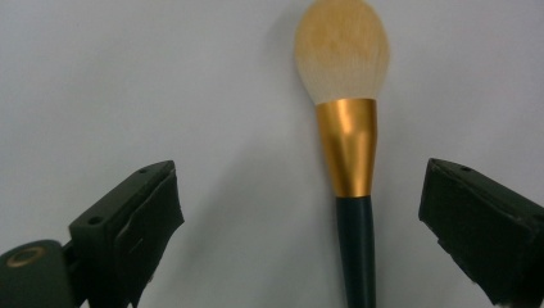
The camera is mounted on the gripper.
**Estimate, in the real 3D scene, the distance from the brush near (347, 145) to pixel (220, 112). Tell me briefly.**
That's roughly 6.6 centimeters.

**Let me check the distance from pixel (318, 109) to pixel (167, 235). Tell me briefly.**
My estimate is 8.5 centimeters.

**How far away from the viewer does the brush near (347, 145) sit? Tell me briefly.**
The brush near (347, 145) sits about 12.7 centimeters away.

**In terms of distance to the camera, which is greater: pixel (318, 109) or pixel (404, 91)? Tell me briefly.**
Pixel (404, 91) is the farther one.

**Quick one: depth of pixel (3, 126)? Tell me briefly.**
About 13.8 centimeters from the camera.

